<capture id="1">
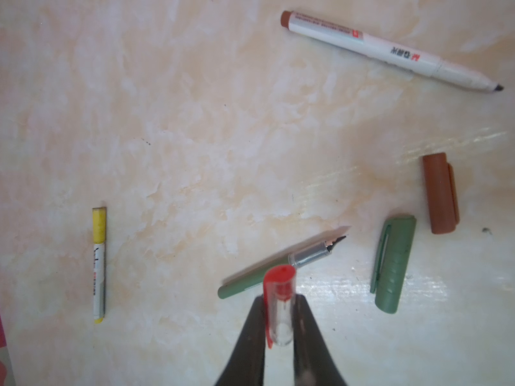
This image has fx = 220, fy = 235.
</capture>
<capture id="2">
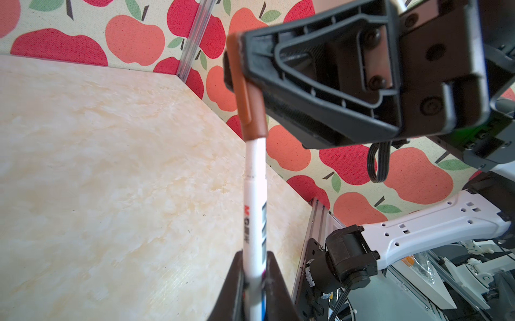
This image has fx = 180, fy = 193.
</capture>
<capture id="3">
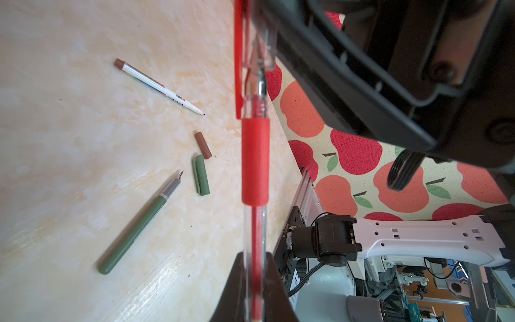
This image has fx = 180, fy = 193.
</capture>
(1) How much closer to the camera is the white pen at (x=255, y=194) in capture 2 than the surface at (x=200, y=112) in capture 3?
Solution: 235 mm
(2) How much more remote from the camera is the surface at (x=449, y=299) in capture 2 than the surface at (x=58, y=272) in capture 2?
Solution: 427 mm
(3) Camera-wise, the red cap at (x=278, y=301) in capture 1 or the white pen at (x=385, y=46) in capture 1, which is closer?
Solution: the red cap
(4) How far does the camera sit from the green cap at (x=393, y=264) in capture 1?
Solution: 125 mm
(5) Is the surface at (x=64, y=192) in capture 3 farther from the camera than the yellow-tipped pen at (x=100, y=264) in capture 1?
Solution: no
